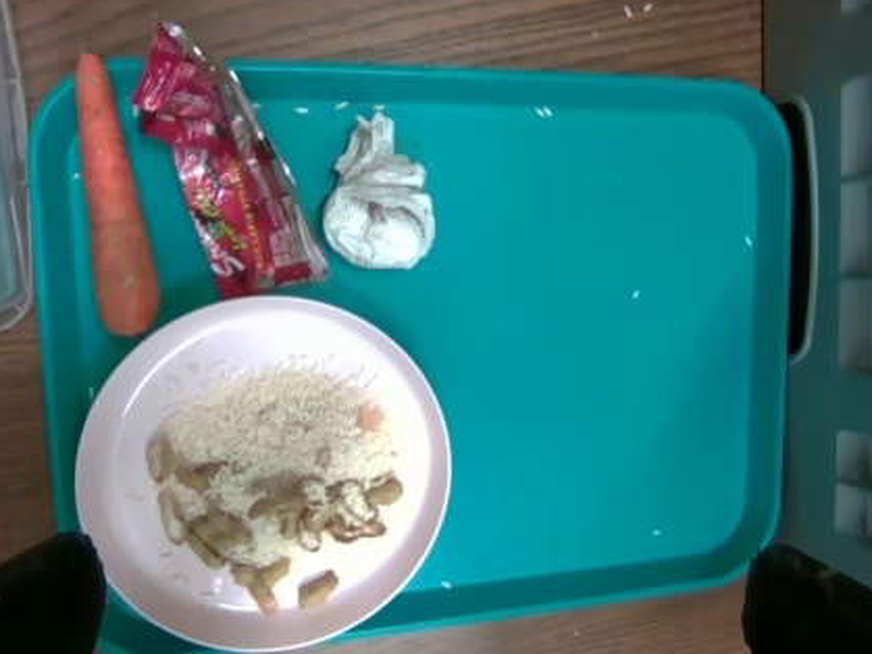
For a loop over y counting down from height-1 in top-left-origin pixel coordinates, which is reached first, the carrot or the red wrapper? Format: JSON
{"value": "the carrot"}

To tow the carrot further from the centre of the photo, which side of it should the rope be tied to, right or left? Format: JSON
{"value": "left"}

